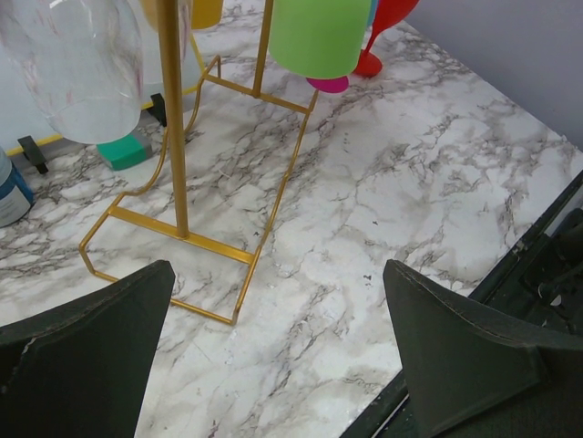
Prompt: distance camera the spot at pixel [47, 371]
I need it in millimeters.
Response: 74 millimeters

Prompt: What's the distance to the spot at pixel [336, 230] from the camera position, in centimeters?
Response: 43.9 centimeters

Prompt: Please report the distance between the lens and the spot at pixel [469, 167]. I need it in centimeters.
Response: 55.1 centimeters

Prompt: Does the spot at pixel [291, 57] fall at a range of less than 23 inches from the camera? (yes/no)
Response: yes

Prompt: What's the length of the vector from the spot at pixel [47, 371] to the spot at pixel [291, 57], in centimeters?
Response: 28.7 centimeters

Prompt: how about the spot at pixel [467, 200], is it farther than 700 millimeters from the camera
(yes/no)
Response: no

